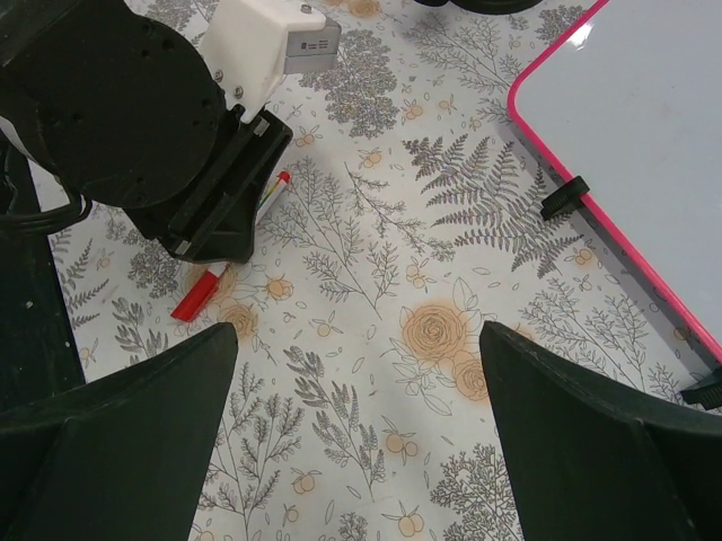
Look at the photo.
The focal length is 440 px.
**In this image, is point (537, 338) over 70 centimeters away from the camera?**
no

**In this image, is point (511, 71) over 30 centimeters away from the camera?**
yes

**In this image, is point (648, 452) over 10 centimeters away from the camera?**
no

